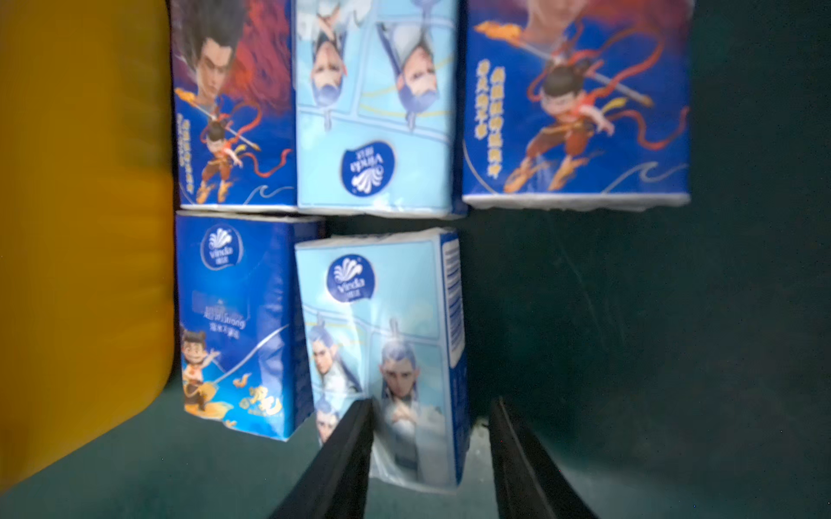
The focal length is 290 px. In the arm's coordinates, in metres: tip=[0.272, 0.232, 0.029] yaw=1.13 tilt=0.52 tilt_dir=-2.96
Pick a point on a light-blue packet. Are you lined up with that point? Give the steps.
Light-blue packet: at (405, 341)
Where the gripper would land: (420, 422)
Error right in the image ≈ -0.001 m
Error up in the image ≈ 0.028 m
Image right, in the arm's axes = (cos(yaw), sin(yaw)) = (cos(1.13), sin(1.13)) = (0.427, 0.904)
Image up, in the arm's axes = (-sin(yaw), cos(yaw)) = (-0.904, 0.427)
Move = error right · image right + error up · image up = -0.001 · (0.427, 0.904) + 0.028 · (-0.904, 0.427) = (-0.026, 0.011) m
Goal = tip + move = (0.272, 0.232) + (-0.026, 0.011) = (0.246, 0.243) m
Length of the move = √((-0.026)² + 0.011²) = 0.028 m
Lined up (within 0.02 m)? 0.028 ≥ 0.02, so no
